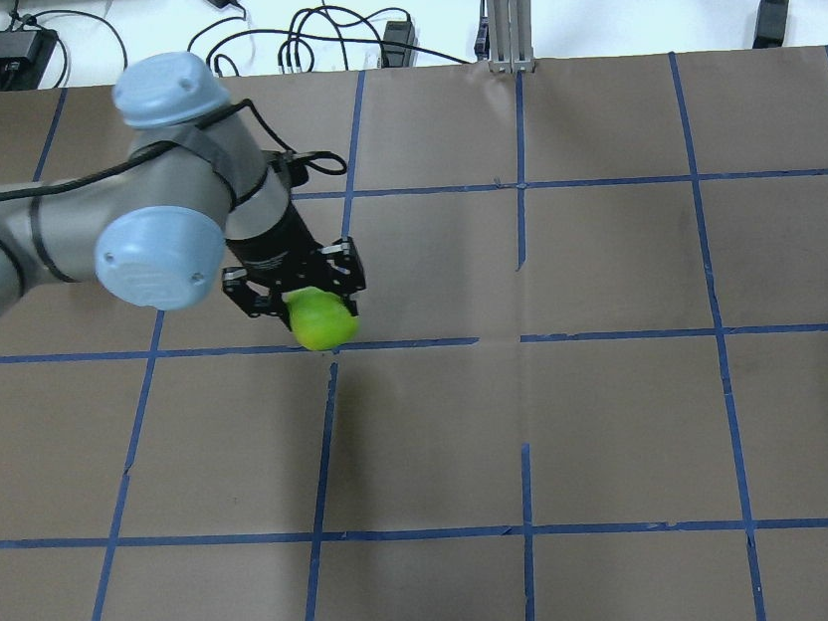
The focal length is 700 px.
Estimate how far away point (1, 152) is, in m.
1.071
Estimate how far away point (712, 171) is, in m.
0.979
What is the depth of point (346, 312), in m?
0.777
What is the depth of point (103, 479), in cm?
83.6
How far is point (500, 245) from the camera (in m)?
0.944
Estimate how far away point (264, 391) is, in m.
0.874
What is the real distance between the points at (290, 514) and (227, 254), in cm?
39.5
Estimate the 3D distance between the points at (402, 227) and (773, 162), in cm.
52.9
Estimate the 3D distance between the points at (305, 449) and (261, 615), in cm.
18.9
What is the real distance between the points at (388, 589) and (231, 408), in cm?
30.3
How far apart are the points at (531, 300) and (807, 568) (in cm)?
44.7
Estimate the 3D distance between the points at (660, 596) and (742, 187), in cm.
55.4
